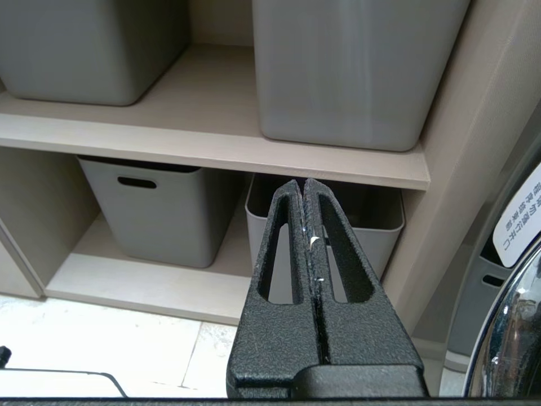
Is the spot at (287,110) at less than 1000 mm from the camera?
Yes.
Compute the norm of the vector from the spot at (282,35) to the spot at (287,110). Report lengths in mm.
About 102 mm.
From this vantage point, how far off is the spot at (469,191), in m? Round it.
Looks like 0.43 m.
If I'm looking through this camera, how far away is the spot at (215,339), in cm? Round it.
77 cm, roughly.
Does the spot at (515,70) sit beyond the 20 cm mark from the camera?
Yes.
